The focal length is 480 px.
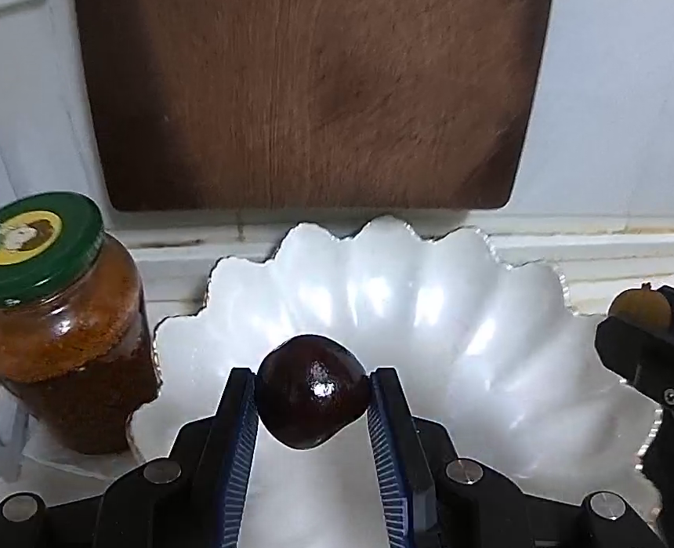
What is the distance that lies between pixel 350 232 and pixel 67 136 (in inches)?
8.39

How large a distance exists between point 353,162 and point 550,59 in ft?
0.512

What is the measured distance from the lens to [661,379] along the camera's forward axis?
111 mm

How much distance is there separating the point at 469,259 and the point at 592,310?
5.36 inches

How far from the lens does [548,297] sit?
1.008 feet

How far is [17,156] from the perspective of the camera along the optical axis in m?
0.283

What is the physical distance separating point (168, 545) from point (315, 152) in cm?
24.5

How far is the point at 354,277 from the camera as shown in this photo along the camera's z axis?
341 millimetres

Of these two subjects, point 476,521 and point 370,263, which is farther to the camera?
point 370,263

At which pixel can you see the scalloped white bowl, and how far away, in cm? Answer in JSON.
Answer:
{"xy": [522, 377], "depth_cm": 30.6}

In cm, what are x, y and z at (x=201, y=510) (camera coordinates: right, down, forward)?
(-2.1, 3.8, 6.8)

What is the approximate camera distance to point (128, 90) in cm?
23.9

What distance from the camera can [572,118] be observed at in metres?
0.311

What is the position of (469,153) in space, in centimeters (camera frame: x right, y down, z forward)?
(8.3, -7.4, 28.6)

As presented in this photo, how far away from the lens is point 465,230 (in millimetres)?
336

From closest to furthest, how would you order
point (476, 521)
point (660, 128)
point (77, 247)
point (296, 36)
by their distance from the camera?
point (476, 521) → point (77, 247) → point (296, 36) → point (660, 128)

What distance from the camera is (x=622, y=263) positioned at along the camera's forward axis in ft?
1.308

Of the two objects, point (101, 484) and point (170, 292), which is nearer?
point (101, 484)
